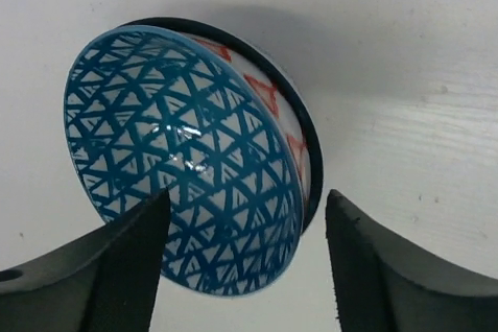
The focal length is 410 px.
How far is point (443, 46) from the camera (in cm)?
17.8
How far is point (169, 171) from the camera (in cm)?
20.1
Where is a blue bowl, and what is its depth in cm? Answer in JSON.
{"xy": [163, 117], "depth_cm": 19.1}
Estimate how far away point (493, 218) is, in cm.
20.5
